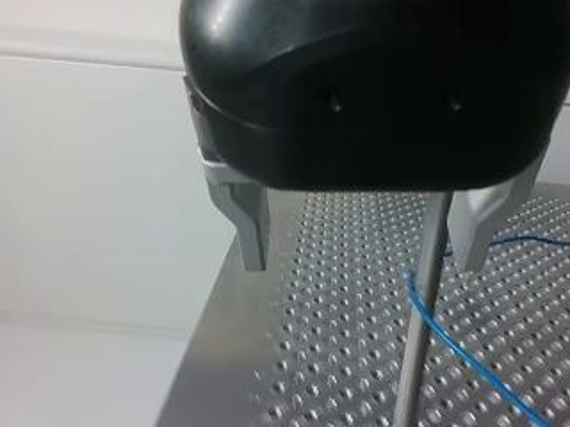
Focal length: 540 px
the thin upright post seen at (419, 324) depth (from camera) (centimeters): 25
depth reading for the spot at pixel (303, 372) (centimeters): 33
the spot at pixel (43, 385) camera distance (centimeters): 124
